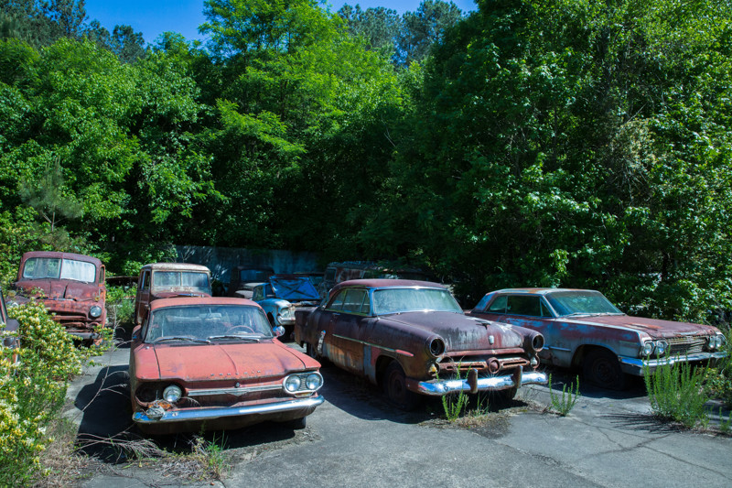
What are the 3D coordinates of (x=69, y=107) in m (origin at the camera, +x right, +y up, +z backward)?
(-10.71, 4.92, -17.42)

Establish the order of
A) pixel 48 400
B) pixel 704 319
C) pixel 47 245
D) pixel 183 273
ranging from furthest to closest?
pixel 47 245 > pixel 183 273 > pixel 704 319 > pixel 48 400

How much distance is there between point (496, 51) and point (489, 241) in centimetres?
483

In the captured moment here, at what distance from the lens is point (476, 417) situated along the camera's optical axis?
5734mm

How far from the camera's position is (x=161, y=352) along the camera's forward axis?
17.1 feet

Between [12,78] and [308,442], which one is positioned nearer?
[308,442]

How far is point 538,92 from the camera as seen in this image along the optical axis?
11.6m

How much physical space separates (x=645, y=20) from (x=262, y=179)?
49.7 feet

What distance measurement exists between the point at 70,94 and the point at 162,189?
15.1 feet

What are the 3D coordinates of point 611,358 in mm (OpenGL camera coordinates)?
(3695, -1720, -7262)

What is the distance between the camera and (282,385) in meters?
4.93

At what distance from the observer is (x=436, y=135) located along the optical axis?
1359cm

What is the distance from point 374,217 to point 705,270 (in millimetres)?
9196

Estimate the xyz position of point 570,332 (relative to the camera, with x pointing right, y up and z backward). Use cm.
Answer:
(329, -143, -776)

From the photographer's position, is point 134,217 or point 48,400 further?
point 134,217

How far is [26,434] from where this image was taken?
3.47 m

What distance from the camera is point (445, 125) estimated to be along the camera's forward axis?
1329cm

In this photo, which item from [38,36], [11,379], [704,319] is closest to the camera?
[11,379]

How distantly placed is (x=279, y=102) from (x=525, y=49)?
13150mm

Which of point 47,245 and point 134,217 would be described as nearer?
point 47,245

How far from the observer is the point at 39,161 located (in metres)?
16.8

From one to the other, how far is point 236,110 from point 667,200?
58.1ft

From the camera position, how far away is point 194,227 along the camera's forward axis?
22.2 meters
